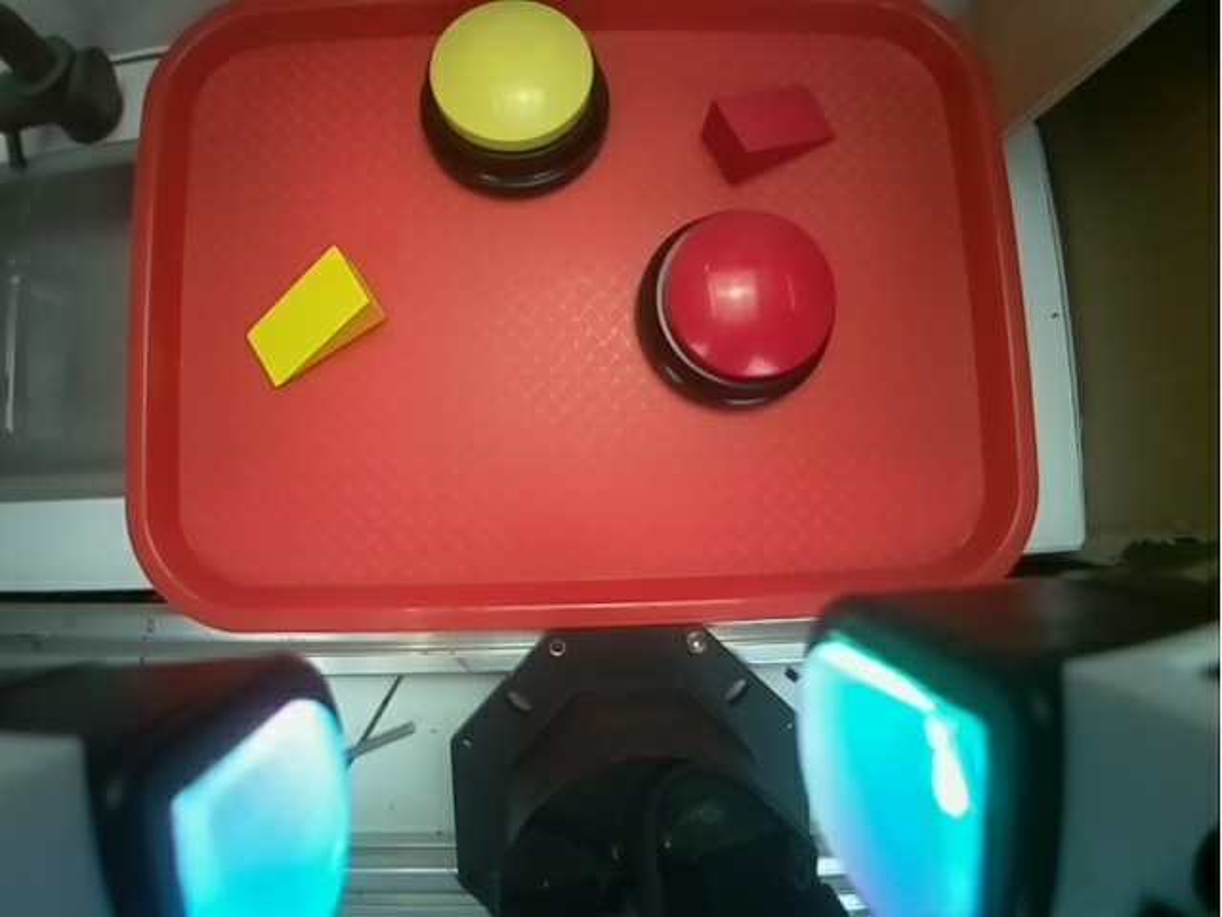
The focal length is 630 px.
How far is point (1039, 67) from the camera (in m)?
0.265
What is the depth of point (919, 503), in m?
0.290
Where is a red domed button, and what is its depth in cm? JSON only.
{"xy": [741, 302], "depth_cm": 25.6}
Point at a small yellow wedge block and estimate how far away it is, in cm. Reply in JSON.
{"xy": [316, 316], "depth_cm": 26.9}
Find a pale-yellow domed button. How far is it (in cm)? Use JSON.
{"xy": [512, 86], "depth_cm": 26.1}
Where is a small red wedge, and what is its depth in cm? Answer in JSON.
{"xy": [766, 130], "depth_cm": 28.0}
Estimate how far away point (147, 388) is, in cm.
27.0
